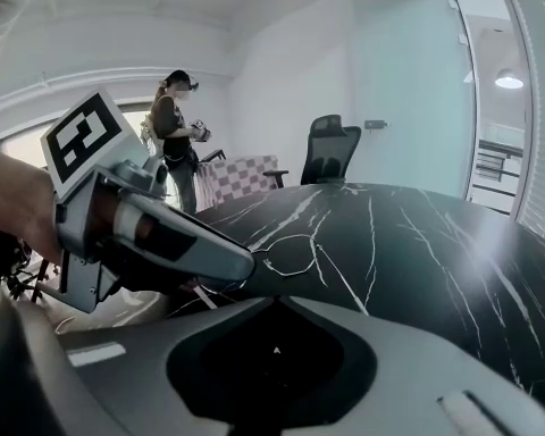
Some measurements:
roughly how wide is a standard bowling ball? a standard bowling ball is about 22 cm (8.5 inches) across.
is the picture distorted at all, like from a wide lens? yes, strong fisheye distortion
For this image, determine the depth of the person near (x=176, y=135). 122.0 cm.
How far is it from the person near (x=176, y=135) over to the surface at (x=401, y=193)? 153.0 cm.
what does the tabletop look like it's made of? it looks like black marble, or something made to look like it, with white veins.
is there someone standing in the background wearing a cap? yes, someone in a dark cap is standing at the back.
